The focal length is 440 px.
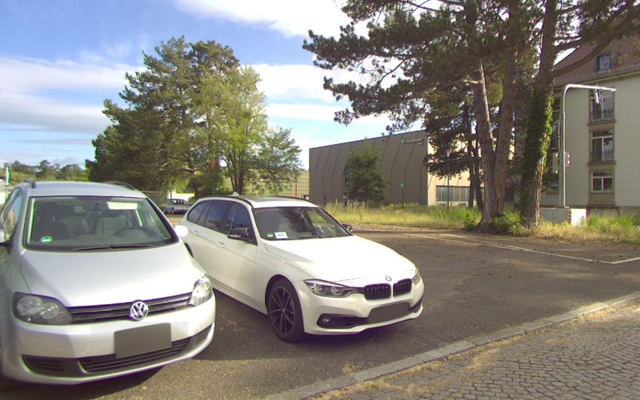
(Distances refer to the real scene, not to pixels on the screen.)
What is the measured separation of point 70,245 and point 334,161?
2717 inches

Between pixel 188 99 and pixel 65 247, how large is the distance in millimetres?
46525

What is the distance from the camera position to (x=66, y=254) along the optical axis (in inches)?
142

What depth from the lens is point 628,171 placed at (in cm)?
3794

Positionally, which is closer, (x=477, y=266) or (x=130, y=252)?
(x=130, y=252)

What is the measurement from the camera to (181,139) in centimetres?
4155

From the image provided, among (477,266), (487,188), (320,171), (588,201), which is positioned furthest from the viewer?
(320,171)

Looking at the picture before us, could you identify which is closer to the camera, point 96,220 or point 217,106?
point 96,220

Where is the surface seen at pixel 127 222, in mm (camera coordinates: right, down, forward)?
(-2418, 271, 5541)

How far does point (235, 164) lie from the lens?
41.5m

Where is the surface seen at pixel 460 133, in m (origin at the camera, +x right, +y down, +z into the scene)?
(12.82, -5.85, 40.35)

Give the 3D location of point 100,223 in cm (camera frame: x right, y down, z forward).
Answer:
(-263, 27, 529)

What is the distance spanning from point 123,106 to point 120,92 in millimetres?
3612

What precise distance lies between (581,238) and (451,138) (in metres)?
28.4

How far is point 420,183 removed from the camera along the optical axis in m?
57.3

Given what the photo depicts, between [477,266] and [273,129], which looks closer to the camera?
[477,266]

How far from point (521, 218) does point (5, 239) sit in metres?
17.4

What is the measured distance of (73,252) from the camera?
12.0ft

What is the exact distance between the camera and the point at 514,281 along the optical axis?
25.2 feet

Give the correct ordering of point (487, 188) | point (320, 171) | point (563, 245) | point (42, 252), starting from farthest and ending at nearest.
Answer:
point (320, 171) → point (487, 188) → point (563, 245) → point (42, 252)

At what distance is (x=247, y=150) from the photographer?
42.8 m

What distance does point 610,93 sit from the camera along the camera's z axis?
39.1 meters

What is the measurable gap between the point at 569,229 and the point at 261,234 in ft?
45.4
